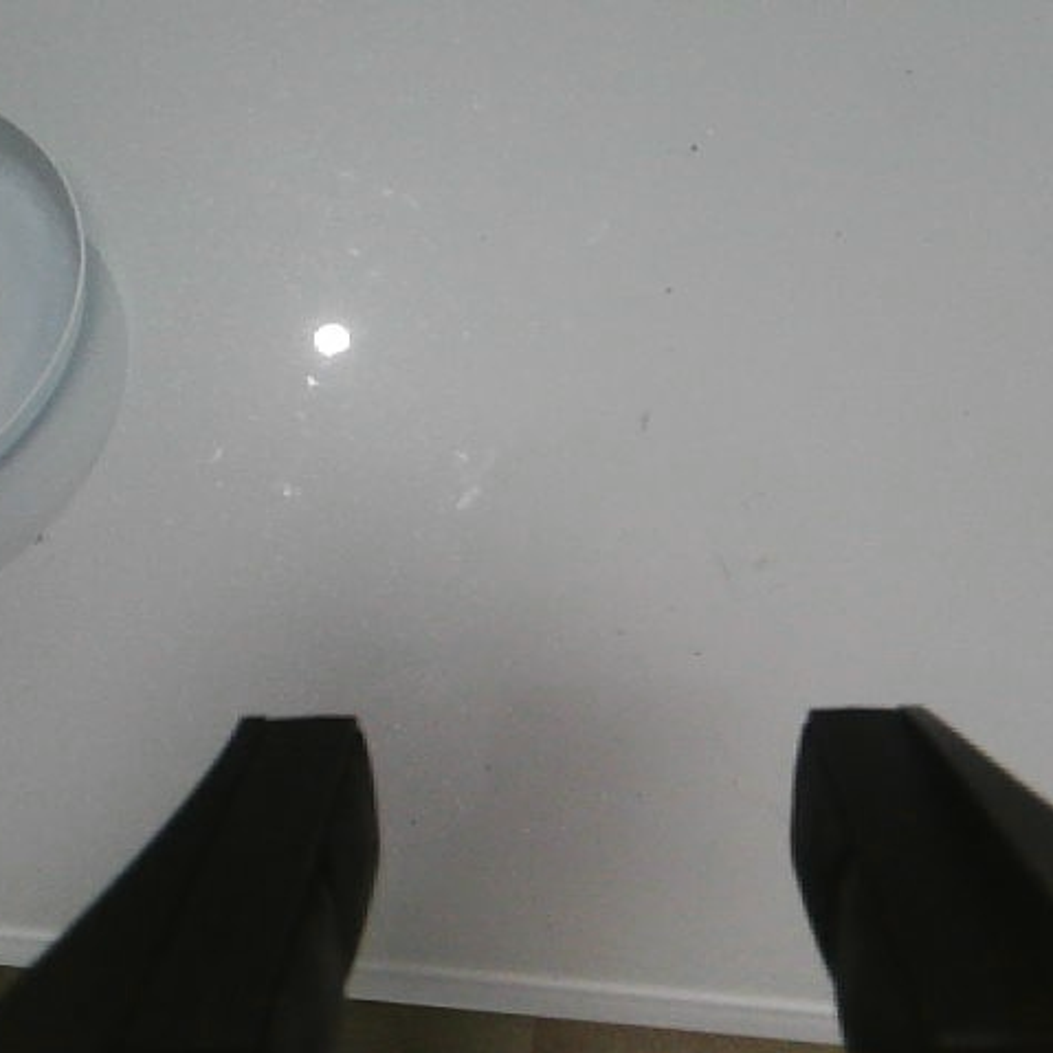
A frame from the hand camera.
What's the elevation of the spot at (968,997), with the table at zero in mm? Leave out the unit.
245
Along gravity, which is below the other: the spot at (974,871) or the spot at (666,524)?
spot at (666,524)
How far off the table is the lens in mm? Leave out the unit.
328
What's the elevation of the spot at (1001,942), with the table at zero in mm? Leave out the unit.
242
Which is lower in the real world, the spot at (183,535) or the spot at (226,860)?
spot at (183,535)
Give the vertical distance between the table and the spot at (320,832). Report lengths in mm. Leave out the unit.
232
